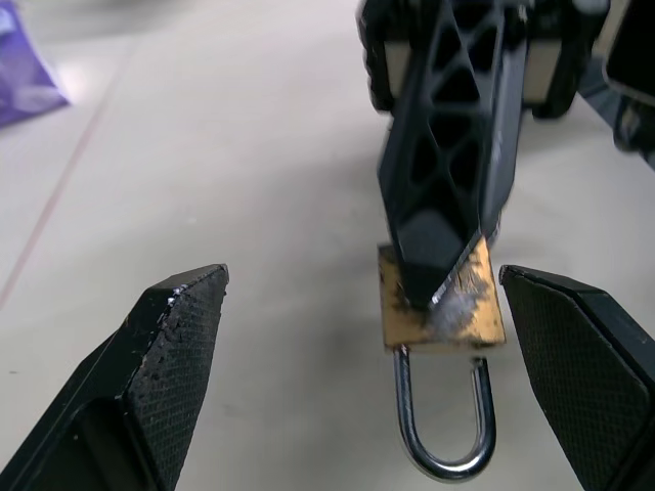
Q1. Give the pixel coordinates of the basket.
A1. I can't spot any basket.

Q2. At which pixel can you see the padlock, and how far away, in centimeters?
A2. <442, 304>, 9 cm

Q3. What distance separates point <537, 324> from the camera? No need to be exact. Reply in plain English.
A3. Roughly 8 cm.

